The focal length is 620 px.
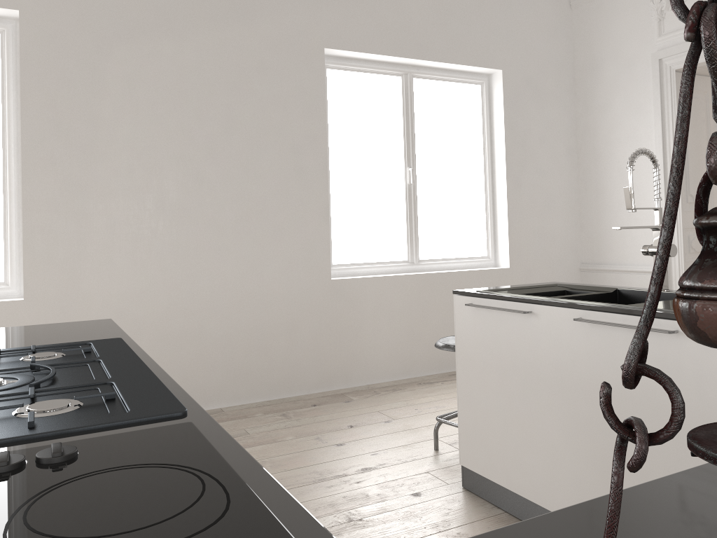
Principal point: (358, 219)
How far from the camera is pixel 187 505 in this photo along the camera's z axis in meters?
0.59

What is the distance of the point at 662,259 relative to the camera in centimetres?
24

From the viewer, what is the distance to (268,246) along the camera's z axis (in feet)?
14.7

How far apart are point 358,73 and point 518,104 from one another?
154 cm

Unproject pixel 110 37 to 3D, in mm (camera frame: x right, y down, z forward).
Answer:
(-1616, -1184, 4029)

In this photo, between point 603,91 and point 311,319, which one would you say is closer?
point 311,319

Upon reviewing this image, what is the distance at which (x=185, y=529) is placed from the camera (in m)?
0.54

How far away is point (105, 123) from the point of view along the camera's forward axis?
3.99 m

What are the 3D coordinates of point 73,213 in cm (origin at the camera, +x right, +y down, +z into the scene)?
(-179, -4, 389)

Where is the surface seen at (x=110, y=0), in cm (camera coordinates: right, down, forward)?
(-161, -143, 404)

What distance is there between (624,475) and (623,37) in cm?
447

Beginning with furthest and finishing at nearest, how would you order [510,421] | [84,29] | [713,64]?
[84,29]
[510,421]
[713,64]

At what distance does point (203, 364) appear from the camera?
4.22 metres

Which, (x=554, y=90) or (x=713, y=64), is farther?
(x=554, y=90)

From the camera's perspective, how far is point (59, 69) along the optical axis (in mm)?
3882

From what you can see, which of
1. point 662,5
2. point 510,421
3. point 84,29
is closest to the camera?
point 510,421

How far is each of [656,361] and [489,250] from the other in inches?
147

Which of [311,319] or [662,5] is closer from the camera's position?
[311,319]

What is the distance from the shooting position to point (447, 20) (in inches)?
208

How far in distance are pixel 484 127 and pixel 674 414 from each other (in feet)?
18.3

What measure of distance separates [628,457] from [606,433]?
10 cm

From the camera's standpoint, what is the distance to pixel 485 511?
2547mm

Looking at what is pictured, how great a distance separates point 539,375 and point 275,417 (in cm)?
214
